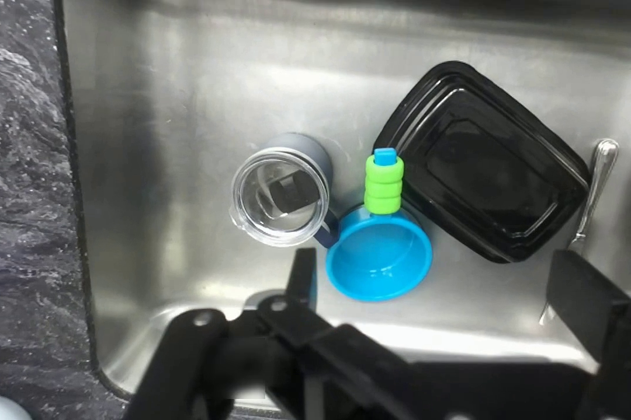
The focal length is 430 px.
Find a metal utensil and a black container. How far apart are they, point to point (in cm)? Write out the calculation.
Metal utensil: pixel (596, 181), depth: about 45.9 cm
Black container: pixel (485, 163), depth: about 43.1 cm
Difference across the image: about 12.8 cm
Depth difference = 45.9 - 43.1 = 2.8 cm
Straight-line distance = sqrt(difference across the image^2 + depth difference^2) = sqrt(12.8^2 + 2.8^2) = 13.1 cm
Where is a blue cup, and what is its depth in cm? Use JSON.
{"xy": [380, 257], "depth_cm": 51.7}
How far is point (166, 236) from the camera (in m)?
0.50
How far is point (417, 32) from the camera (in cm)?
43.9
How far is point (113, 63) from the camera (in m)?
0.39
